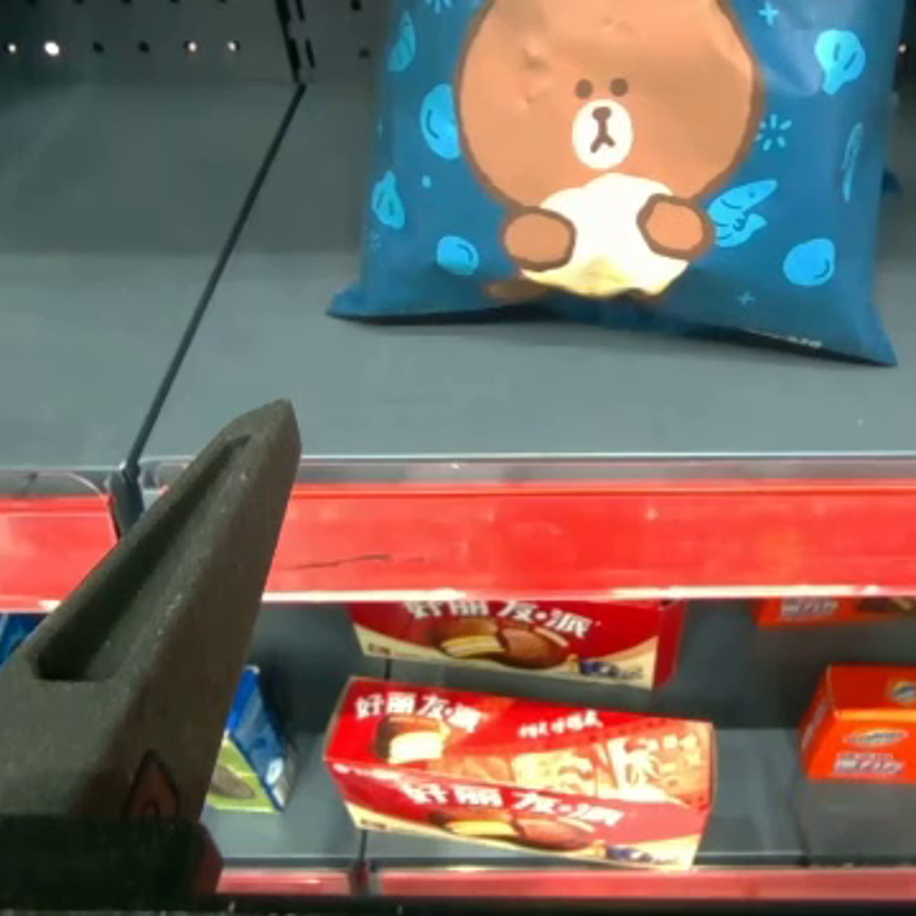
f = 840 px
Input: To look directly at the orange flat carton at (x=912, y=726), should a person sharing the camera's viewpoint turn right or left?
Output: Right.
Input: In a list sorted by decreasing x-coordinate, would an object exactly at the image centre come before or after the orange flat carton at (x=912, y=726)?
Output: After.
